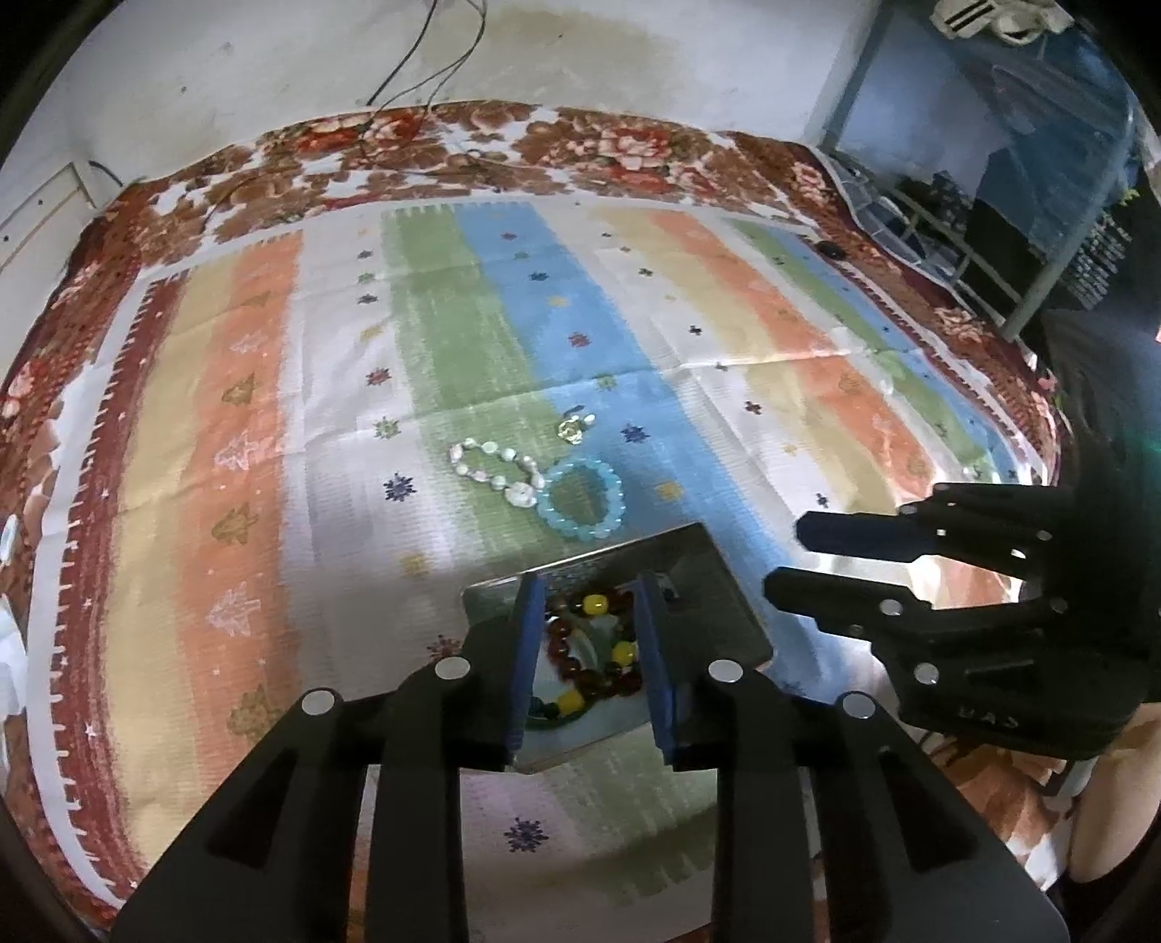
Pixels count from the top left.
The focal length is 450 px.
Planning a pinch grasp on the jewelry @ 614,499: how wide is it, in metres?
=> about 0.061 metres
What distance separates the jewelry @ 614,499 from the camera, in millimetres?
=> about 323 millimetres
